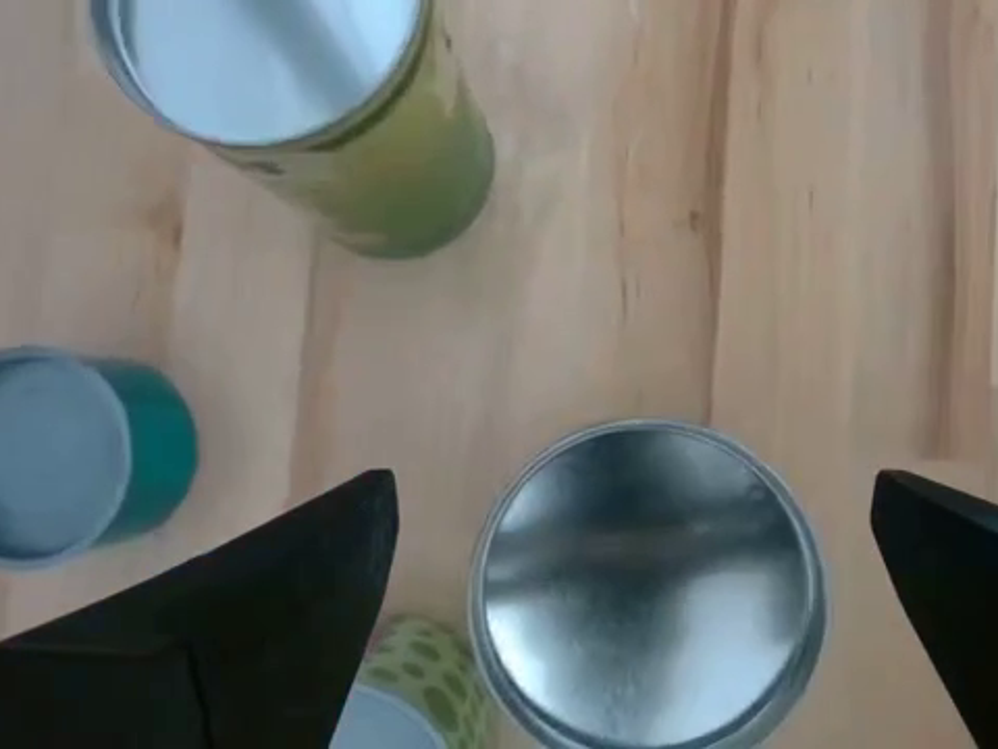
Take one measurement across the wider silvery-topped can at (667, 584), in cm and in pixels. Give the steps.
Real size ≈ 6.7 cm
Endpoints: (470, 584), (822, 584)
Apparent size = 822 - 470 = 352 px
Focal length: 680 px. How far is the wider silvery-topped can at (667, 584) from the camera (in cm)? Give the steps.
Depth = focal length · real size / apparent size = 680 · 6.7 / 352 = 12.9 cm
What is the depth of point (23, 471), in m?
0.201
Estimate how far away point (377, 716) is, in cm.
16.8
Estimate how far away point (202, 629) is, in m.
0.059
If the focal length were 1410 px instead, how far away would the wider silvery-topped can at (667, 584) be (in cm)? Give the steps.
Depth = focal length · real size / apparent size = 1410 · 6.7 / 352 = 26.8 cm
